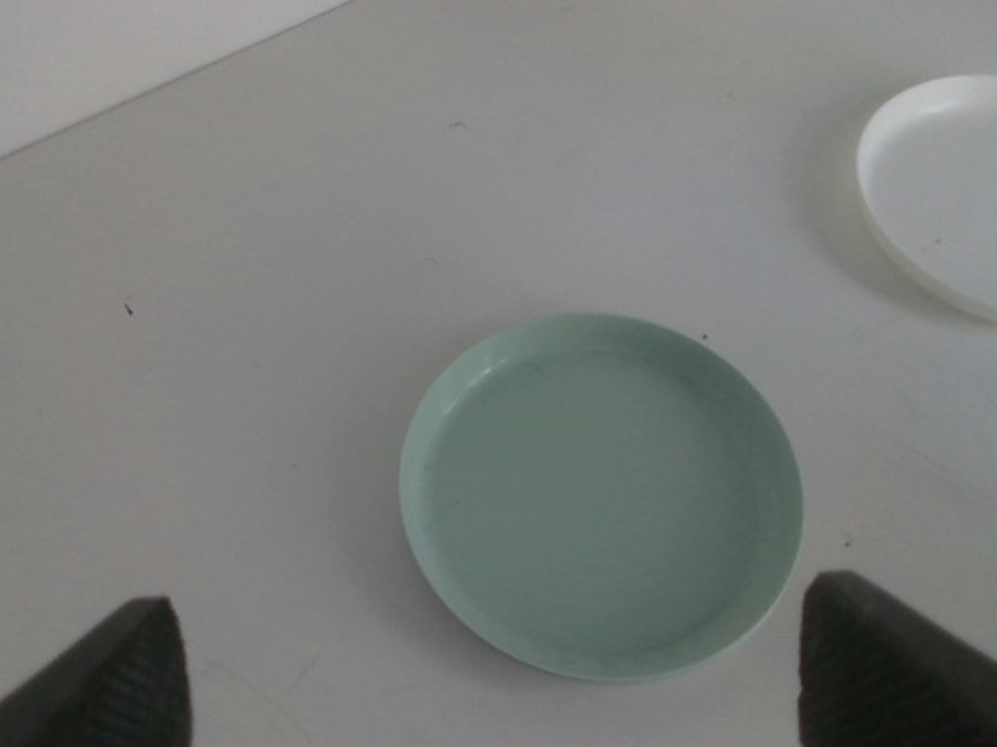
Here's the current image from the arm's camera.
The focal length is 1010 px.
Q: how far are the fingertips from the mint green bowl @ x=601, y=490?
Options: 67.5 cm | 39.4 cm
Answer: 39.4 cm
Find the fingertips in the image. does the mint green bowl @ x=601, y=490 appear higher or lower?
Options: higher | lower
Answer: higher
